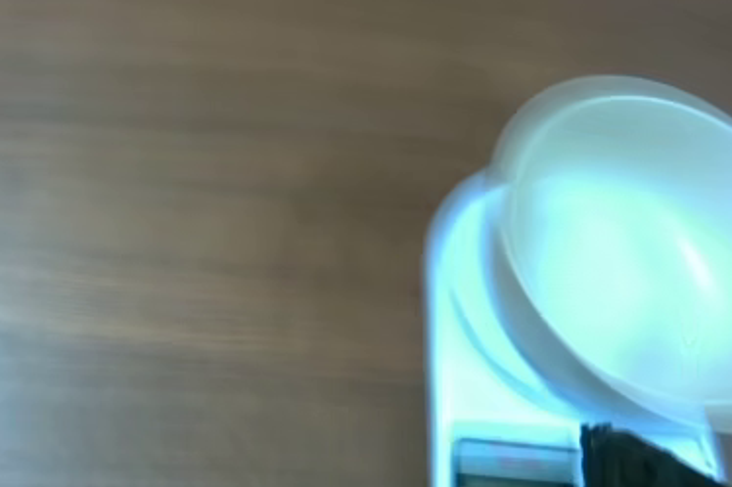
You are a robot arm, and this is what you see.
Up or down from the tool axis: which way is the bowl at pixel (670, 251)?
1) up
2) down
2)
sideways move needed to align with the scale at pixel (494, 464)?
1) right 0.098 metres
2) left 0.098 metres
1)
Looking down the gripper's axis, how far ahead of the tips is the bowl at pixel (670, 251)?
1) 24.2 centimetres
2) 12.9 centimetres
1)
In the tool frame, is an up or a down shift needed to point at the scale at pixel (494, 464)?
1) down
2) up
1)
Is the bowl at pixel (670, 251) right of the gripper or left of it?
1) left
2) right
2)
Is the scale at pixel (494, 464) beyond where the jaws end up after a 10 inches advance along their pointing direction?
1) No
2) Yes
1)
